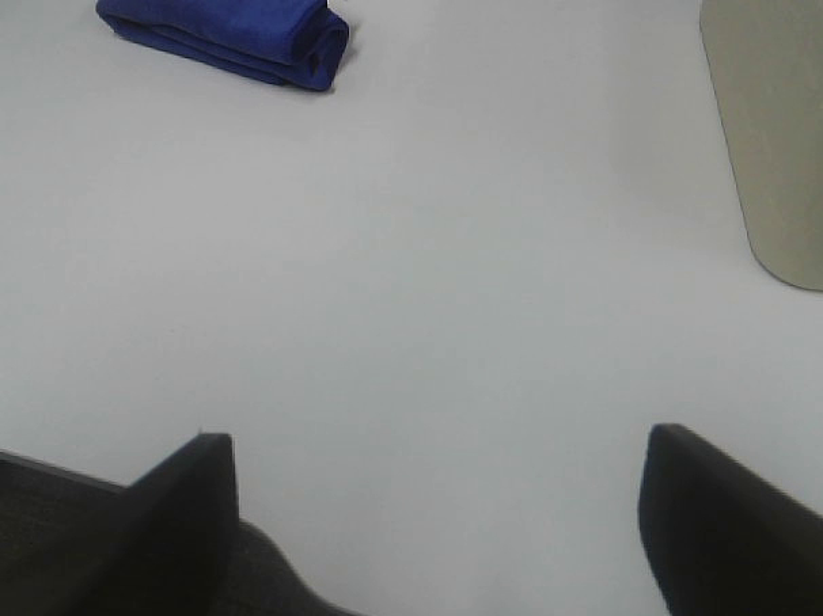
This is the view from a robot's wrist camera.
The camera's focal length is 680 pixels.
the towel at x=276, y=41 relative to the jaws, all three axes please
a: right by 0.093 m, down by 0.072 m and forward by 0.366 m b: right by 0.093 m, up by 0.072 m and forward by 0.366 m c: left by 0.093 m, up by 0.072 m and forward by 0.366 m d: left by 0.093 m, down by 0.072 m and forward by 0.366 m
Answer: c
